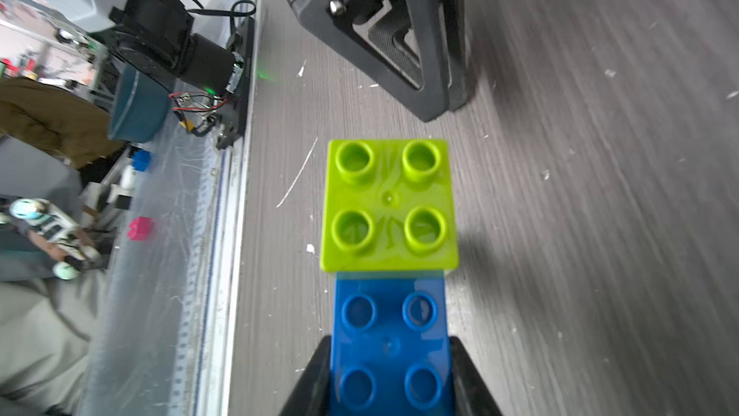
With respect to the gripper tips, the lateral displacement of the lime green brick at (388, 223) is 0.004 m left.
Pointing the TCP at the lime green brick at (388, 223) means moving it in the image up.
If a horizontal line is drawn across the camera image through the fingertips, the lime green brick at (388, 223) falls above it.
